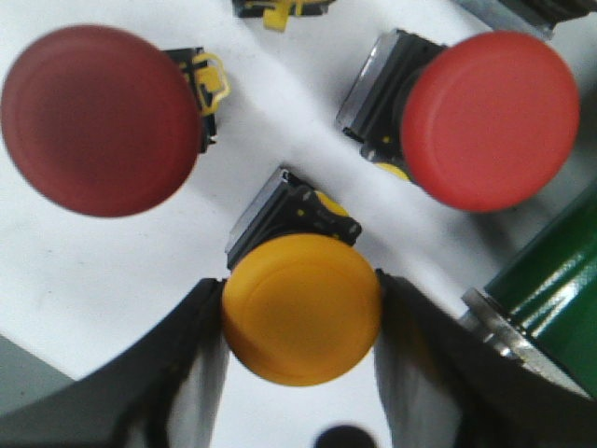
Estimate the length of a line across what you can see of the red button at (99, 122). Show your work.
Real span ≈ 3.7 cm
Edge pixels: (53, 200), (147, 43)
Span in the image = √((147 - 53)² + (200 - 43)²) = 183 px
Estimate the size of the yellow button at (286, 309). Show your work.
Real span ≈ 3.7 cm
Edge pixels: (223, 309), (380, 309)
Span in the image = 380 - 223 = 157 px
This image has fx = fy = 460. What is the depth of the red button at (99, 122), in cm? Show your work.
Distance = focal length × real span / span in the image = 460 × 3.7 / 183 = 9.3 cm
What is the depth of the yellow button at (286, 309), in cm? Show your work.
Distance = focal length × real span / span in the image = 460 × 3.7 / 157 = 10.8 cm
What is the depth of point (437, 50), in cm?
12.8
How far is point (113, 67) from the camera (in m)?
0.088
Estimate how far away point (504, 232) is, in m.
0.194
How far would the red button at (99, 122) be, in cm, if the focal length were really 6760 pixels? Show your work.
Distance = focal length × real span / span in the image = 6760 × 3.7 / 183 = 136.7 cm
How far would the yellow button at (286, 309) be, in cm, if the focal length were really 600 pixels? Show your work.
Distance = focal length × real span / span in the image = 600 × 3.7 / 157 = 14.1 cm
